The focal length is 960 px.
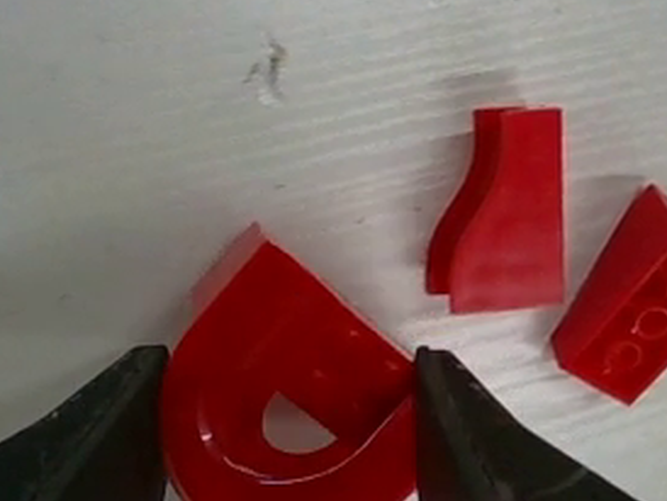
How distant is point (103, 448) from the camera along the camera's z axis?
10.7cm

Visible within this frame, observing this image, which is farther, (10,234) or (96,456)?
(10,234)

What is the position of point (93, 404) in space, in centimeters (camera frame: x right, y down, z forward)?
(-3.0, 1.9, 11.8)

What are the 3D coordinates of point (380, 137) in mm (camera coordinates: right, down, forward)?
(8, -19, 159)

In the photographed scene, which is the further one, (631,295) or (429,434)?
(631,295)

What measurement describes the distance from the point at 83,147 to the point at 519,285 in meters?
0.073

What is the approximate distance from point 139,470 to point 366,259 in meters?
0.055

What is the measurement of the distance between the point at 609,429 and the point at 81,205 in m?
0.102

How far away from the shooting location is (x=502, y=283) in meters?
0.152

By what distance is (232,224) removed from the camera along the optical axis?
15.8cm

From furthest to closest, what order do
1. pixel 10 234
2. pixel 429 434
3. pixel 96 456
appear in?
pixel 10 234, pixel 429 434, pixel 96 456

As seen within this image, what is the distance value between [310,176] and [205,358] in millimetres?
36

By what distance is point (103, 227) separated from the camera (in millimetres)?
155

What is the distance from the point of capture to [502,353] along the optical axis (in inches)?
6.65

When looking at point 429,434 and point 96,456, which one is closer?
point 96,456

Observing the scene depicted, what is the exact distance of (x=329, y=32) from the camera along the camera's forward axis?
155 mm

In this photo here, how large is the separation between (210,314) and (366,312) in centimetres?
3.2

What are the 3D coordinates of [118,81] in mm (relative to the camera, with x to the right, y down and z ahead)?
(-34, -27, 151)

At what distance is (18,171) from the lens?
0.151 metres

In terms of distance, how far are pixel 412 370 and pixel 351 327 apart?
0.038 ft

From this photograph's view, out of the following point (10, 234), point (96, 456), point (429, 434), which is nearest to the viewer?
point (96, 456)

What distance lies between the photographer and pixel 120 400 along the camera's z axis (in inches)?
4.72

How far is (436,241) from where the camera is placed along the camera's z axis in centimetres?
16.0
